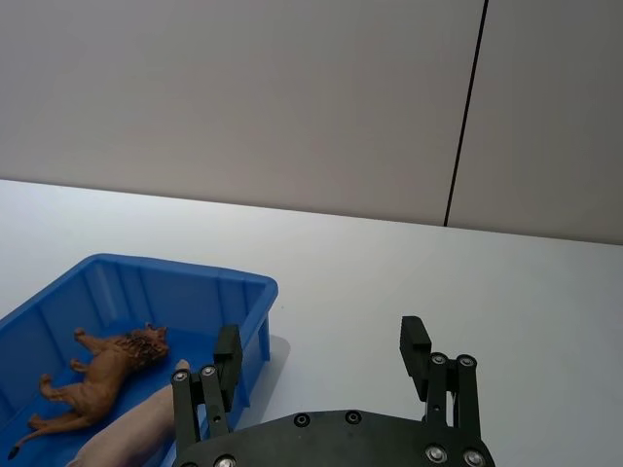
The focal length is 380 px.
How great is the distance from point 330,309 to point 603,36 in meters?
0.401

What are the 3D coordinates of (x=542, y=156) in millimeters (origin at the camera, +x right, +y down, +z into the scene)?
(286, -96, 467)

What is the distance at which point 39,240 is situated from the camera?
50.0cm

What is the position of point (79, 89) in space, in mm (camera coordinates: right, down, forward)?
(-348, -219, 573)

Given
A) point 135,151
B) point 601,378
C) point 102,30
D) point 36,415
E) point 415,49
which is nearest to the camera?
point 36,415

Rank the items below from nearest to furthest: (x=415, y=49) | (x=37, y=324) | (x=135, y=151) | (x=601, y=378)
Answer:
(x=37, y=324)
(x=601, y=378)
(x=415, y=49)
(x=135, y=151)

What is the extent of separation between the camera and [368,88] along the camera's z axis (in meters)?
0.479

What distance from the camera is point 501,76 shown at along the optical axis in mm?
436

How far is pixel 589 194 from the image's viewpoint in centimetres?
47.4

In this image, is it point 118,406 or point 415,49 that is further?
point 415,49

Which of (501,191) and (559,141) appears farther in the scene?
(501,191)

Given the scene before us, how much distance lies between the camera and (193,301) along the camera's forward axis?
0.334 meters

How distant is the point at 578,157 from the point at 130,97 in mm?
607

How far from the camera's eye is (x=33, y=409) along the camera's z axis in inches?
11.02

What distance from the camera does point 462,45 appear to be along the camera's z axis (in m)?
0.432

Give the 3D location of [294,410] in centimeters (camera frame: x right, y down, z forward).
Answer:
(-1.1, 13.2, 28.7)

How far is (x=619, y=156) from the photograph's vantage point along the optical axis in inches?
17.52

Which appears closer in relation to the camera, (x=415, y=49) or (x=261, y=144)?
(x=415, y=49)

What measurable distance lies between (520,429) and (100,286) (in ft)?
1.174

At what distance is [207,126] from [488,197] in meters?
0.404

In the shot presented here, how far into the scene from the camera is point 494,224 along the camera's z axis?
0.525 m

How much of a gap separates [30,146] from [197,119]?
1.080 feet

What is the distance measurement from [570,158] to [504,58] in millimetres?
147
